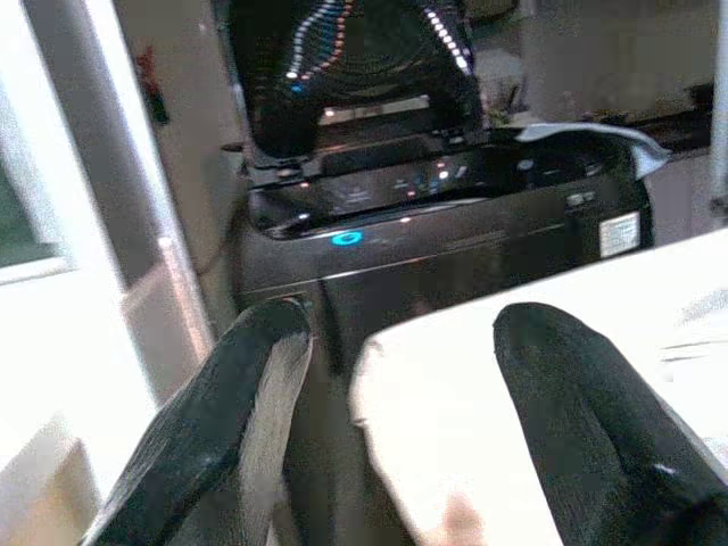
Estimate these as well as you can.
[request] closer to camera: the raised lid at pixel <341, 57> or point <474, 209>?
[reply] Closer: point <474, 209>
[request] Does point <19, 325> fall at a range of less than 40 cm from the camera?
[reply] yes
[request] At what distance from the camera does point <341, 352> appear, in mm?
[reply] 531 mm or so.
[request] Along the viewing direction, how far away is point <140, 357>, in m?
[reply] The camera is 0.325 m from point <140, 357>.
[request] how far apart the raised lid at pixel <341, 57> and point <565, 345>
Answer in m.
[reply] About 0.808 m apart.
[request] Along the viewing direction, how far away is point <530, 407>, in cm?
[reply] I'd estimate 8.9 cm.
